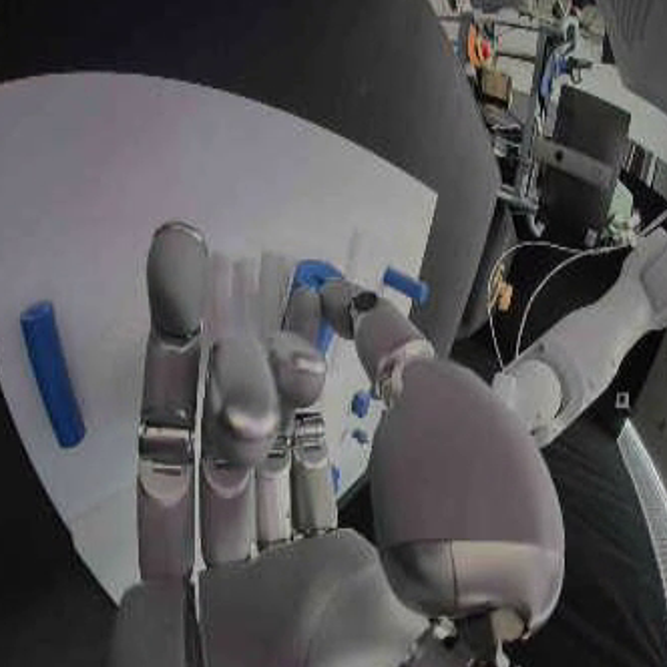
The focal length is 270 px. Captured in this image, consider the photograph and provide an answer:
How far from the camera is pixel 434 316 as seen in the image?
48.8cm

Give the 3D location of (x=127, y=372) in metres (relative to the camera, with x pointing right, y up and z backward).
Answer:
(-0.103, -0.013, -0.112)

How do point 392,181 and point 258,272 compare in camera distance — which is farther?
point 392,181

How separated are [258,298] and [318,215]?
60 mm

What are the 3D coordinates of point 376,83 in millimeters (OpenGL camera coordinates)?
(32, 155, -178)

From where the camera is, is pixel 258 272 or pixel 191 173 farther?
pixel 258 272

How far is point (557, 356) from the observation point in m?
0.307

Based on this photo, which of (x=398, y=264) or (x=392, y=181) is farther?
(x=398, y=264)

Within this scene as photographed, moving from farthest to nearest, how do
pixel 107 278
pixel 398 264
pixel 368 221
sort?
pixel 398 264 → pixel 368 221 → pixel 107 278

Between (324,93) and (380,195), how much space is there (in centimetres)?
9.2

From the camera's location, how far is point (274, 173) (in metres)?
0.143

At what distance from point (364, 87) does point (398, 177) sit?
8.1 centimetres

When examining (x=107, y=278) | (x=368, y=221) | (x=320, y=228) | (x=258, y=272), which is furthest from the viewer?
(x=368, y=221)

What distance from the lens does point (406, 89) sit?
0.206 meters

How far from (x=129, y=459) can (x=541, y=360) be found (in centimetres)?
46.1

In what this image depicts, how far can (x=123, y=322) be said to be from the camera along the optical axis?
0.105 meters

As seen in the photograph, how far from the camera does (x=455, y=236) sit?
426 millimetres

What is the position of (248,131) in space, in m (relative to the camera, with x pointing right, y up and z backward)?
(-0.043, 0.084, -0.123)

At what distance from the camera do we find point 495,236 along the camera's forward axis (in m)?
1.272

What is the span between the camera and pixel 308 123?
14.8 cm

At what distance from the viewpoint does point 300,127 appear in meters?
0.145

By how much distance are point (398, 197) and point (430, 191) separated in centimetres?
8.0

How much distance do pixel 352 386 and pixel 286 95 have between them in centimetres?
23.3
